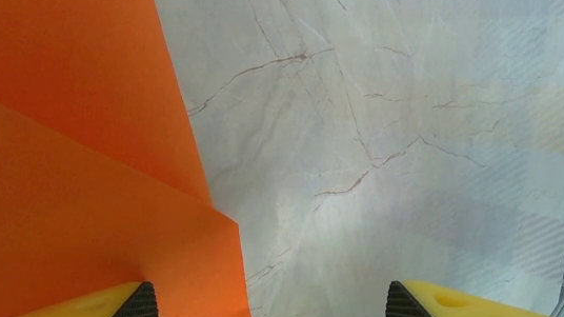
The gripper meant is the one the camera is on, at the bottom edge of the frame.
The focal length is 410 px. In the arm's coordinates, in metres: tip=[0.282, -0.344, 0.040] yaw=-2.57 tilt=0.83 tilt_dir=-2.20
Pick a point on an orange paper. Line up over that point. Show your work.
Orange paper: at (73, 194)
Where the gripper would land: (218, 274)
Gap right in the image ≈ -0.034 m
Gap up in the image ≈ 0.029 m
Image right, in the arm's axes = (cos(yaw), sin(yaw)) = (cos(-2.57), sin(-2.57)) = (-0.841, -0.541)
Image up, in the arm's axes = (-sin(yaw), cos(yaw)) = (0.541, -0.841)
Move = gap right * image right + gap up * image up = -0.034 * (-0.841, -0.541) + 0.029 * (0.541, -0.841) = (0.044, -0.006) m
New position = tip + move = (0.282, -0.344) + (0.044, -0.006) = (0.326, -0.350) m
Length of the move = sqrt(0.044^2 + (-0.006)^2) = 0.044 m
Lined up already (within 0.02 m)? 0.044 >= 0.02, so no
